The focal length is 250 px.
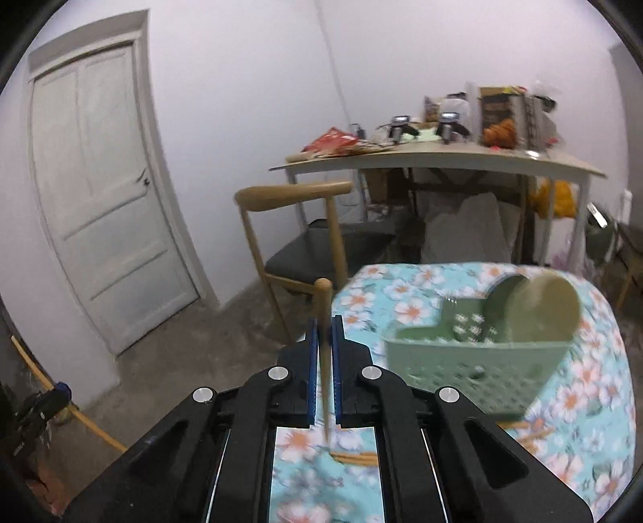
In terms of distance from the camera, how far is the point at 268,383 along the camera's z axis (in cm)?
7.1

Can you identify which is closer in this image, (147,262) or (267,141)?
(147,262)

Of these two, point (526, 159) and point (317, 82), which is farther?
point (317, 82)

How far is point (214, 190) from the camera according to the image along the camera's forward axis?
4.338ft

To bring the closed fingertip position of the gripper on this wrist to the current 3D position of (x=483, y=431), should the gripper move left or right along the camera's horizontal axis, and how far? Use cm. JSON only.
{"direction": "right", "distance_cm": 4.1}

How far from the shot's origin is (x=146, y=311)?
1310 mm

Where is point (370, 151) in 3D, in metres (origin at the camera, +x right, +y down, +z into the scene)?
(0.131, -0.353, 0.712)

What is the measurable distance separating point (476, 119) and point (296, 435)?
4.115 feet

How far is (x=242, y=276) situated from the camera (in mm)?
1582

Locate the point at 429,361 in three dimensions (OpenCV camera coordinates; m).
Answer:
(0.083, 0.078, 0.179)

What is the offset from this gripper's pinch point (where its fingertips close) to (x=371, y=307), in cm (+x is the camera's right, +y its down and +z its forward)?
(7.6, 4.0, 30.9)

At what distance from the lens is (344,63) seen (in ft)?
5.700

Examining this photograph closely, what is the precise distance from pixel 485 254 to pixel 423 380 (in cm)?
115.5

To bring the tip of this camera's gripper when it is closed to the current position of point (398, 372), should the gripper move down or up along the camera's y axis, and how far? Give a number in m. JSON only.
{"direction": "down", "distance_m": 0.060}

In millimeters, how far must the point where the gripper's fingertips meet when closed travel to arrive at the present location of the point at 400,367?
106

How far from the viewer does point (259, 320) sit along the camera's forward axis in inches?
51.27

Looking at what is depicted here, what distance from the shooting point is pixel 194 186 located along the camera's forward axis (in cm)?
121.9

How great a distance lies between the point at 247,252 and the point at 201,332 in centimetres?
60.3

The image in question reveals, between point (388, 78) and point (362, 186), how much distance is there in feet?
3.688

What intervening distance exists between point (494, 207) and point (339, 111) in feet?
5.558

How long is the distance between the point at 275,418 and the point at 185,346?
142.2cm

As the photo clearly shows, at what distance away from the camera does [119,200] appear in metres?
1.071

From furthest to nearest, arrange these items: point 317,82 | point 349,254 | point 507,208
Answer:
point 317,82 > point 507,208 > point 349,254

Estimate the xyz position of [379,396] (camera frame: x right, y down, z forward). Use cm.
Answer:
(1.6, 4.0, 6.7)

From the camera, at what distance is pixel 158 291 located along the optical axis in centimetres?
137.3

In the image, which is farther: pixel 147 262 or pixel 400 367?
pixel 147 262

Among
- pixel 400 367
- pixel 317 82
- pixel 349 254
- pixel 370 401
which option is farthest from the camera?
pixel 317 82
